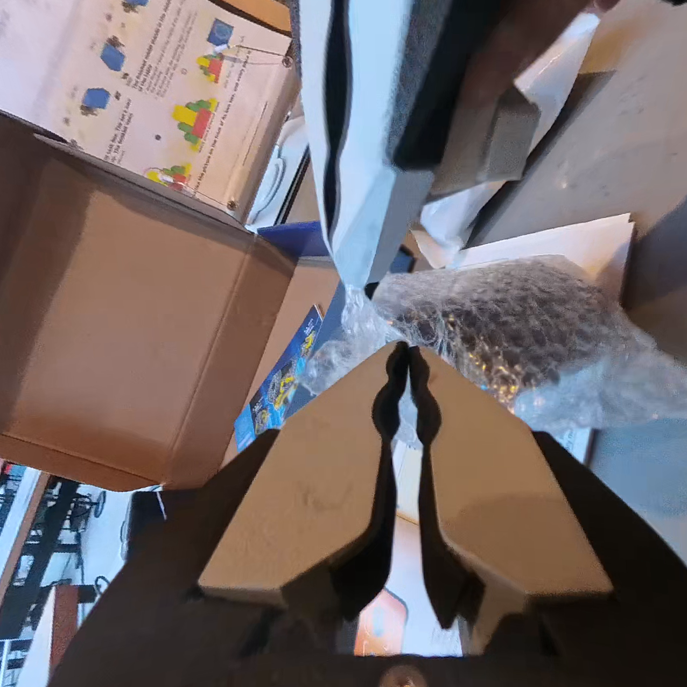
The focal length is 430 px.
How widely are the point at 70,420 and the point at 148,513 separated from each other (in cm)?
14.0

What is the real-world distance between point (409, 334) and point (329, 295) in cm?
31.4

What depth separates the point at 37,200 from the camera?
1.713ft

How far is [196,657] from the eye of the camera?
5.6 centimetres

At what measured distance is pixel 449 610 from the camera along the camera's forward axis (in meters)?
0.069

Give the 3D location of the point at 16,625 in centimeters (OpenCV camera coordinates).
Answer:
(-128.4, 115.4, 185.1)

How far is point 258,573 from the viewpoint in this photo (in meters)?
0.066

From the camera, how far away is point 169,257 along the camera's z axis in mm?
531

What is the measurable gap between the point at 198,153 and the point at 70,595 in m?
0.712

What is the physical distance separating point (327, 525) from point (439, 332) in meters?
0.091

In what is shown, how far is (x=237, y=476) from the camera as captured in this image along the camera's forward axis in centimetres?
8.5

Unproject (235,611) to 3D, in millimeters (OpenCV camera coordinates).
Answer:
(-15, 39, 61)

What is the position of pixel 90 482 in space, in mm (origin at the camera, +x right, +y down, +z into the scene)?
(-254, 148, 480)

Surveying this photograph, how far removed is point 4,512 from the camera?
4144mm

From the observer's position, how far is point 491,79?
0.330ft

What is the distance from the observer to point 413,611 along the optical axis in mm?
203
